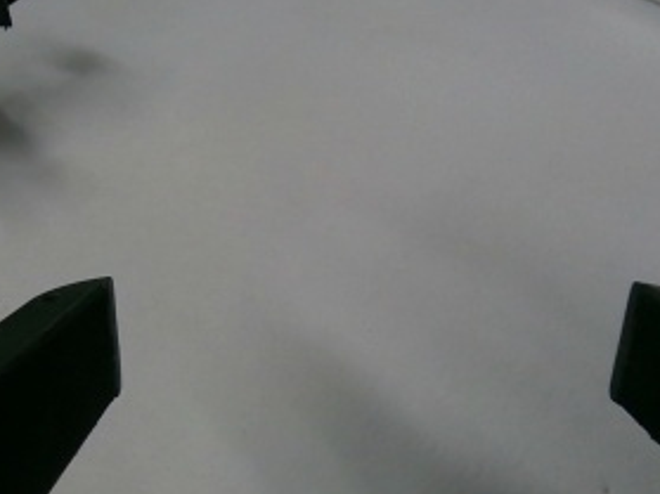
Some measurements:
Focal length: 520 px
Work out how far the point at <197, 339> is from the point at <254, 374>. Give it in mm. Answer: 30mm
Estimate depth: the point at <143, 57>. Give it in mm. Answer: 338mm
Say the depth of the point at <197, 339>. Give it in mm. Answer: 190mm
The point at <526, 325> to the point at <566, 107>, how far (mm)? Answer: 94mm
